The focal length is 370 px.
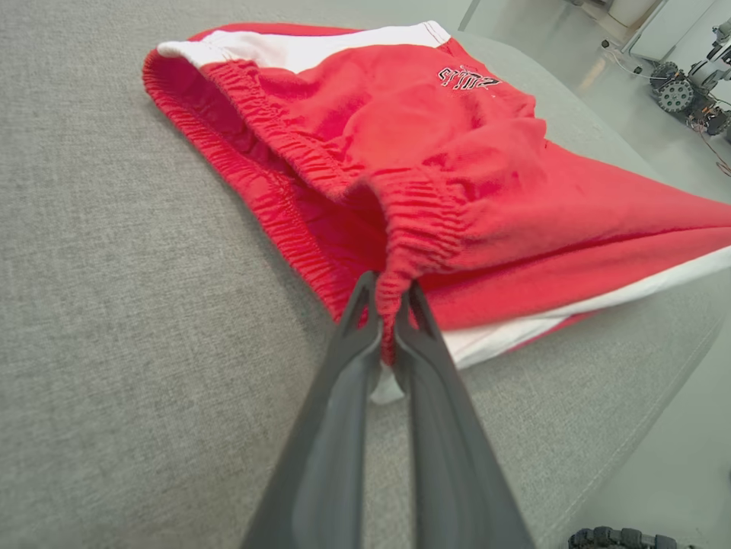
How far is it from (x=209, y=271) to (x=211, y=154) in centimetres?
5.7

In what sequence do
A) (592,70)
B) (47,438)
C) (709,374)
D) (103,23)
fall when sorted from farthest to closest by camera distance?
(592,70) → (709,374) → (103,23) → (47,438)

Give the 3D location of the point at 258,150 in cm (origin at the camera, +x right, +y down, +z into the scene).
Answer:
(-4.9, -5.7, 16.8)

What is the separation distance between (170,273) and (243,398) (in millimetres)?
51

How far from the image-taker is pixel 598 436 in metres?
0.203

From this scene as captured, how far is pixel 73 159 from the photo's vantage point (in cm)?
13.8

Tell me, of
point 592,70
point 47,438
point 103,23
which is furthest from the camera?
point 592,70

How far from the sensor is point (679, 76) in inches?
81.99

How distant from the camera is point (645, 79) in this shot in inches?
98.29

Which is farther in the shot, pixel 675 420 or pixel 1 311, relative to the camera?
pixel 675 420

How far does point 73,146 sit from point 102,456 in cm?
11.4

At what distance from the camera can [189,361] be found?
0.401 feet

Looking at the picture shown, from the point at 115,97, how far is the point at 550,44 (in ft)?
8.969

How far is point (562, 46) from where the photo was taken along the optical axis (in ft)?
7.479

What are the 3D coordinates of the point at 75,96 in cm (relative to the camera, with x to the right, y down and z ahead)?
(-12.4, -7.6, 15.3)

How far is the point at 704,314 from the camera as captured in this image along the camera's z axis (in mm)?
325

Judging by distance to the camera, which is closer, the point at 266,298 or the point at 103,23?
the point at 266,298

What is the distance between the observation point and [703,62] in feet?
6.741

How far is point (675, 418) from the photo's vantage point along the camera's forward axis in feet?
2.182

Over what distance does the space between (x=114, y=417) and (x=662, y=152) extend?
91.96 inches

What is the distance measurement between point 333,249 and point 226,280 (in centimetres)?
4.1

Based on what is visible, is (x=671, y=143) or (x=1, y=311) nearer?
(x=1, y=311)

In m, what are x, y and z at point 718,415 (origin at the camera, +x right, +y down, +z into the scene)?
(0.724, 0.290, 0.722)
